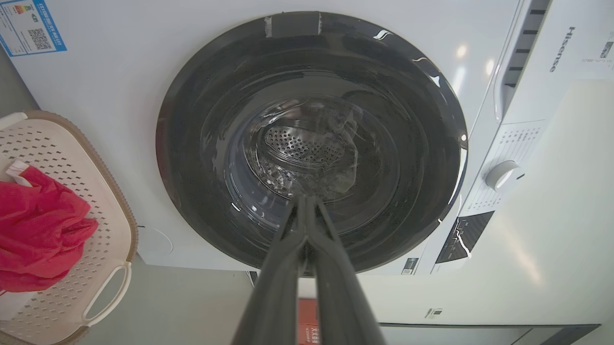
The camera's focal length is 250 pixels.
The distance of the surface at (83, 85) from the surface at (216, 139) is about 9 in.
The estimated depth of the surface at (312, 131) from the camera is 17 in.
Between the surface at (498, 187) and the surface at (100, 5), the one that lies farther from the camera is the surface at (498, 187).
The camera is separated from the surface at (216, 139) by 16 in.
As the crow flies, the surface at (491, 88) to the surface at (498, 187) is 7 in.
From where the picture was taken, the surface at (491, 88) is about 14 in away.
